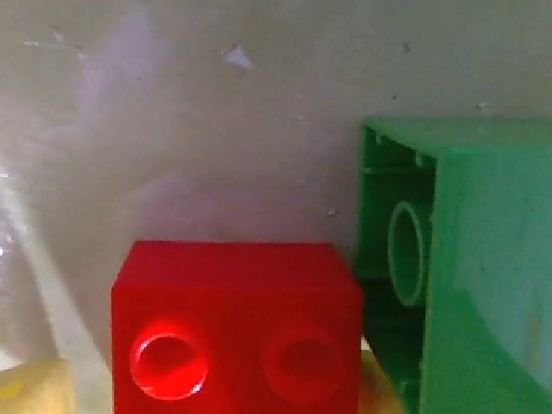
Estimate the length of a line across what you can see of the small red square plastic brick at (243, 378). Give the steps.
Physical size: about 3.0 cm
Opposite edges: (112, 378), (360, 378)
Size in the image = 360 - 112 = 248 px
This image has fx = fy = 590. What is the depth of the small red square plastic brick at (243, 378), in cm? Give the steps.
Depth = focal length * physical size / size in the image = 590 * 3.0 / 248 = 7.1 cm
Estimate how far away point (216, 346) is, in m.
0.071
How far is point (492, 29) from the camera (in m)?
0.085
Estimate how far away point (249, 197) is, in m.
0.090
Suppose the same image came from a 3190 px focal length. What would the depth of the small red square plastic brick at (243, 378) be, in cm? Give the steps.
Depth = focal length * physical size / size in the image = 3190 * 3.0 / 248 = 38.6 cm
